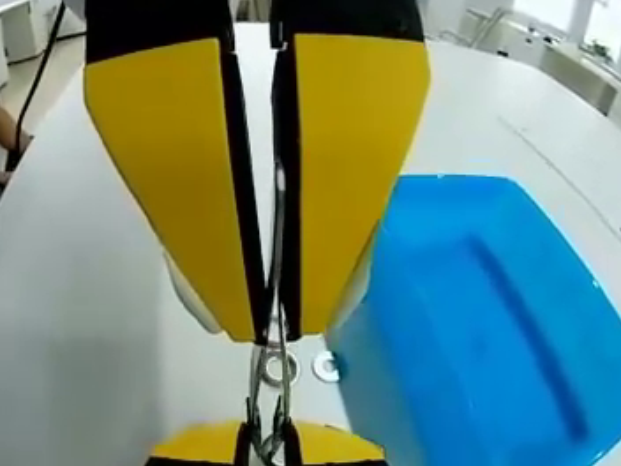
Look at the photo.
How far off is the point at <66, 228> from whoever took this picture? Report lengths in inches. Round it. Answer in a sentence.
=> Looking through the camera, the point at <66, 228> is about 8 in away.
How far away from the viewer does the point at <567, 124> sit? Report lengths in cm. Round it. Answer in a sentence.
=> Measured from the camera, the point at <567, 124> is 55 cm away.
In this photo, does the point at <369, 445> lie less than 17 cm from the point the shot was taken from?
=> Yes.
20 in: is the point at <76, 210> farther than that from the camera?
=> No.
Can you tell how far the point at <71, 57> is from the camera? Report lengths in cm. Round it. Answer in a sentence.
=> From the viewpoint of this photo, the point at <71, 57> is 290 cm away.
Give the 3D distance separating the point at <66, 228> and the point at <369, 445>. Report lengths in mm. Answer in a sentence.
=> The point at <66, 228> and the point at <369, 445> are 225 mm apart.
